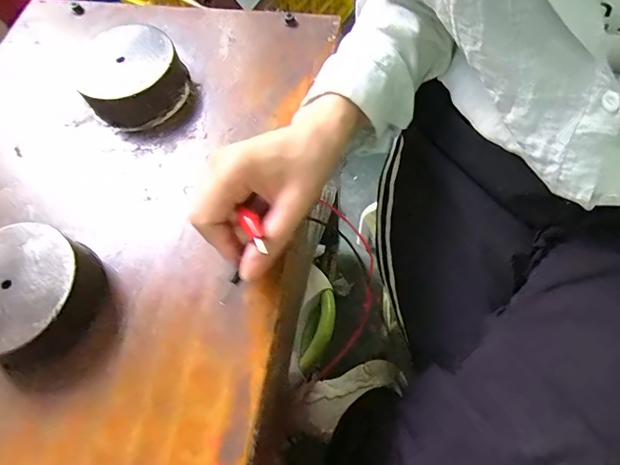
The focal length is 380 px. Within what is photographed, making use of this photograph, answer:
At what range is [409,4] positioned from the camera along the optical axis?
1.057 feet

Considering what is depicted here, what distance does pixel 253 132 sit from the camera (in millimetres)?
345

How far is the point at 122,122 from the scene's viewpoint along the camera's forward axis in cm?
34.9

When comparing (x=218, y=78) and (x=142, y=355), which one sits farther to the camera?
(x=218, y=78)

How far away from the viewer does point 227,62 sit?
38.0cm

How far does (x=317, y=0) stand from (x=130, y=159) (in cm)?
104.1

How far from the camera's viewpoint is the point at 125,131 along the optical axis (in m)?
0.35

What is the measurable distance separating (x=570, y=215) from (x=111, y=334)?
380 millimetres

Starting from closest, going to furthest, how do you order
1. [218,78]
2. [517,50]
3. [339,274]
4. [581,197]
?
[517,50], [581,197], [218,78], [339,274]

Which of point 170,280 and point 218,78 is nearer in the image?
point 170,280

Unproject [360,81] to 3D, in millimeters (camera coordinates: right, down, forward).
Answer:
(38, -114, 291)

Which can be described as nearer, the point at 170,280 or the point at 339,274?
the point at 170,280

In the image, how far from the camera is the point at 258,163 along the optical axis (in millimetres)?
245

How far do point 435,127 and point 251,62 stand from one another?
0.19 meters

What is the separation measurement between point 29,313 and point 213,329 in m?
0.12

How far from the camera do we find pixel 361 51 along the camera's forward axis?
316 millimetres

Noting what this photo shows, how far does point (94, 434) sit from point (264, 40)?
1.207ft

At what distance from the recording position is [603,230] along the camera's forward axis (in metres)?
0.31

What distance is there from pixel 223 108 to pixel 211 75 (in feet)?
0.16

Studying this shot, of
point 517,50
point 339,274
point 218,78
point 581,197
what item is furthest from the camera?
point 339,274

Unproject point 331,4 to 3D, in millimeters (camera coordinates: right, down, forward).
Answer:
(71, -742, 1250)

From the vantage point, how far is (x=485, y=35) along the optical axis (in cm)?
24.8

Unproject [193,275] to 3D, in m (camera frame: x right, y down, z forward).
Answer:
(-0.088, 0.032, 0.290)
